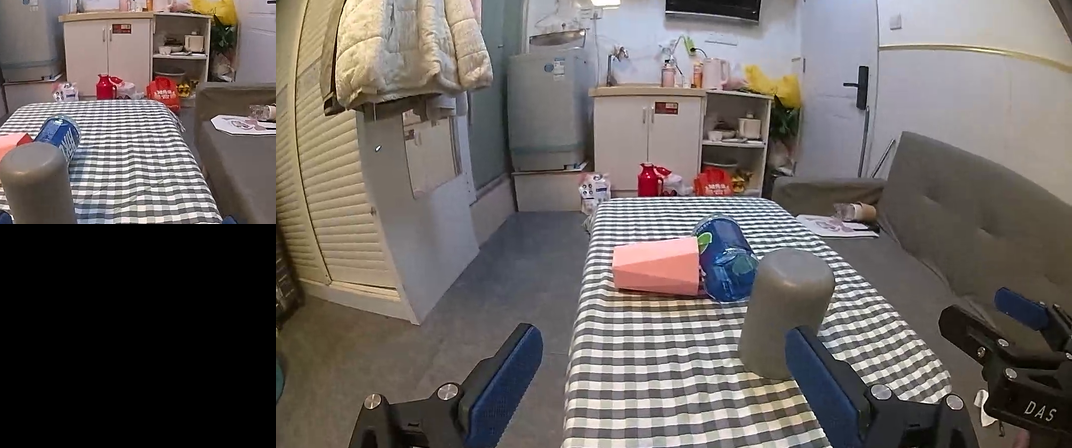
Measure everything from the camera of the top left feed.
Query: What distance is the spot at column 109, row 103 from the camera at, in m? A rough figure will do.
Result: 0.66m
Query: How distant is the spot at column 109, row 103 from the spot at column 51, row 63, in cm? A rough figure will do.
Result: 146cm
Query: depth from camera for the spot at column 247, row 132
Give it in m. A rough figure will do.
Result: 0.97m
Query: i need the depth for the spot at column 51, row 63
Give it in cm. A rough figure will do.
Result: 193cm
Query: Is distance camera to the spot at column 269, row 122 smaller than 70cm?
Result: No
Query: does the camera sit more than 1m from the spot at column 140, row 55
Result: Yes
